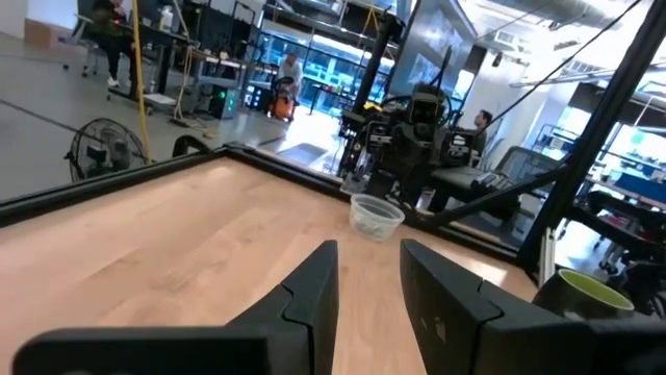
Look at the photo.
**how much deeper in the frame is the spot at pixel <438, 216> than the green dark-rimmed bowl located at <596, 290>
I need it in cm.**
32.6 cm

**Depth to the spot at pixel <76, 241>, please. I need it in cm.**
35.6 cm

**So which is further, the spot at pixel <266, 123> or the spot at pixel <405, 125>?**
the spot at pixel <266, 123>

**For the spot at pixel <360, 319> and the spot at pixel <315, 91>, whose distance to the camera is larger?**
the spot at pixel <315, 91>

**distance camera the spot at pixel <271, 102>
I need it in cm.**
539.7 cm

